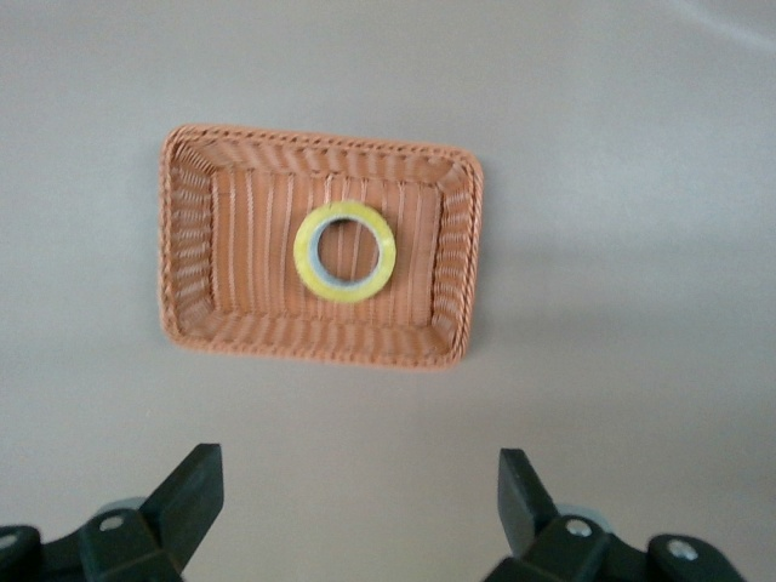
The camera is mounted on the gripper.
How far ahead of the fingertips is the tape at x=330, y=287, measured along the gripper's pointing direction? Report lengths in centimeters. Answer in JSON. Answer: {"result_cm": 38}
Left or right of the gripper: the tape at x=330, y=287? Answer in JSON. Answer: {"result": "left"}
